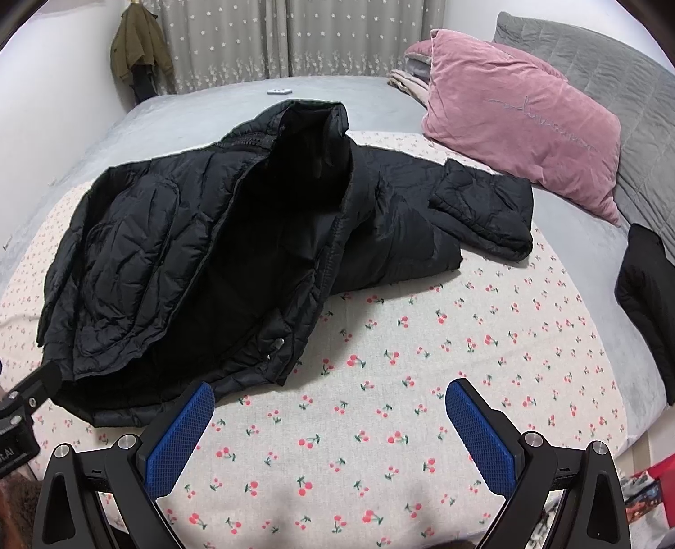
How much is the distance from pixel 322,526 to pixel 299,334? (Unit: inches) Close to 6.9 inches.
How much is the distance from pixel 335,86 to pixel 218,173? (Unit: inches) Close to 42.5 inches.
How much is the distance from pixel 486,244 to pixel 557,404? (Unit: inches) Close to 9.5 inches.
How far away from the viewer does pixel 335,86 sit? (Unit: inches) About 39.0 inches.
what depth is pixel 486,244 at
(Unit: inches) Roughly 14.3 inches.
